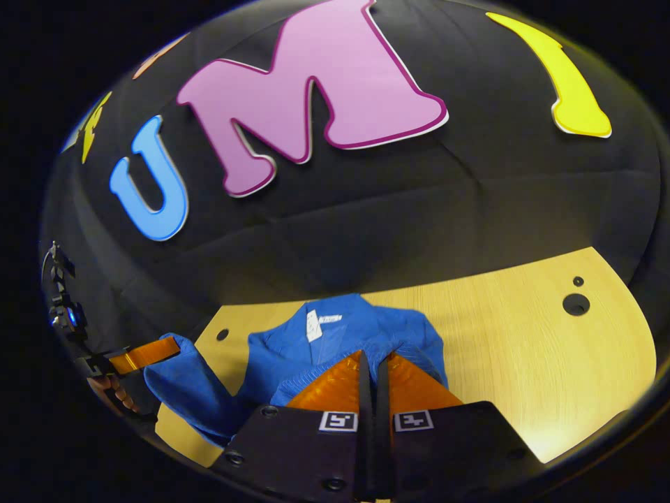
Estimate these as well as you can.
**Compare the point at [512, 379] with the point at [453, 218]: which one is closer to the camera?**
the point at [512, 379]

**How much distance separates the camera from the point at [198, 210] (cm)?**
38.8 centimeters

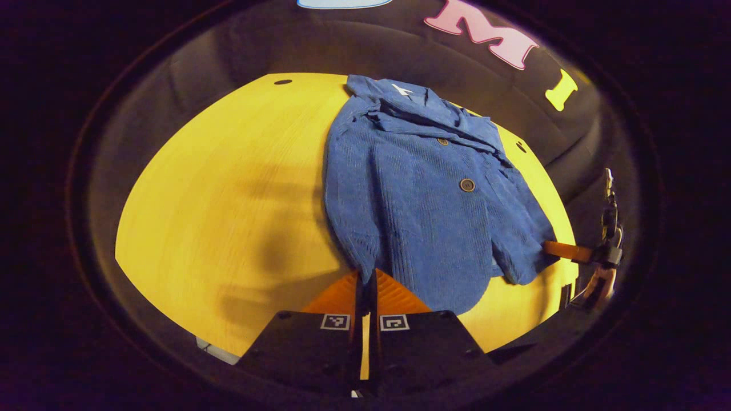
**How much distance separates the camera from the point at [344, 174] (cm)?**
19.4 centimeters

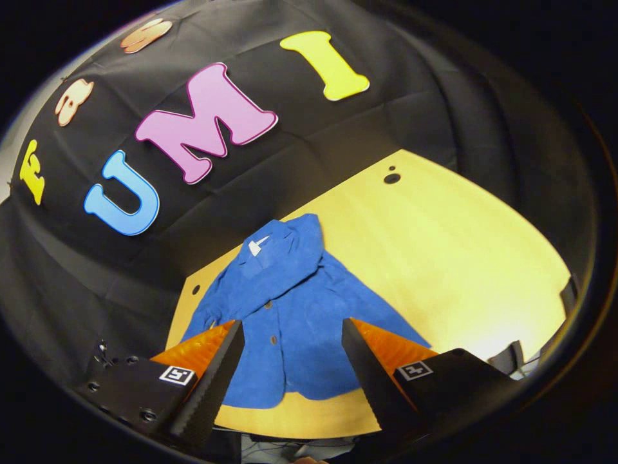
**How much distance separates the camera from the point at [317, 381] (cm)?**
25.5 centimeters

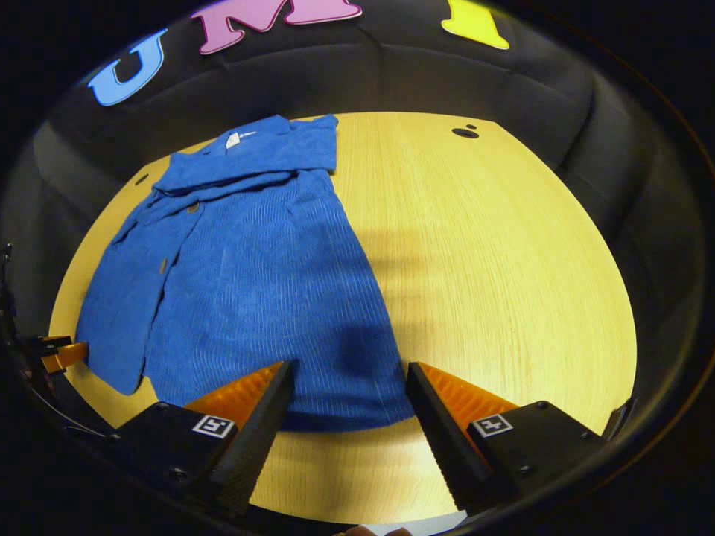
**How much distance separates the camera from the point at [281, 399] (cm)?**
11.1 centimeters

